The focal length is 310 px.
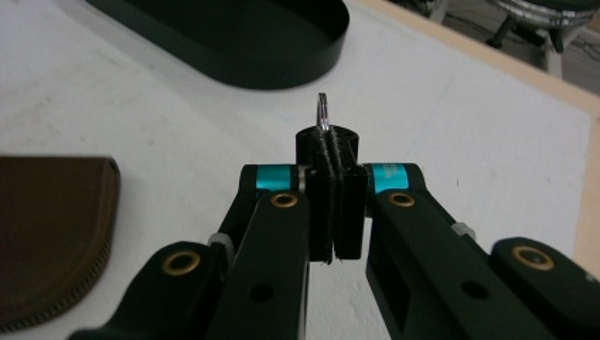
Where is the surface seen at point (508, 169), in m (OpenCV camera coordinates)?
(0.160, 0.000, 0.234)

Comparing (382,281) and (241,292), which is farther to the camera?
(382,281)

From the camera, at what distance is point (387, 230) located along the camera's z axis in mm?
71

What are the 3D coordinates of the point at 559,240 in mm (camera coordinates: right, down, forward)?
(170, 46, 199)

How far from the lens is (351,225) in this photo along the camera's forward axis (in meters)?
0.096

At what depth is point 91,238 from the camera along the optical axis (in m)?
0.147

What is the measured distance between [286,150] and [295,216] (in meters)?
0.151

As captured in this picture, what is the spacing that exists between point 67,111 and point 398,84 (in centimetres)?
26.4

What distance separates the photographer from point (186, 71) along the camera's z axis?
25.4 centimetres

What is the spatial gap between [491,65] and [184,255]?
1.186 ft

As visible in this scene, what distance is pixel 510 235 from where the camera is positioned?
20.0 cm

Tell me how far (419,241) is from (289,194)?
33 mm

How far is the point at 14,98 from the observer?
217mm

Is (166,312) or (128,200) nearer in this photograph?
(166,312)

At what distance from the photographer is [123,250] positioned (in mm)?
167

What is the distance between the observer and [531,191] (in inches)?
8.73

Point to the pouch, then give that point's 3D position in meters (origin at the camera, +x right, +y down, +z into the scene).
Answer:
(54, 240), at (-0.114, 0.033, 0.142)

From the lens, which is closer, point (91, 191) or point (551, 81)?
point (91, 191)
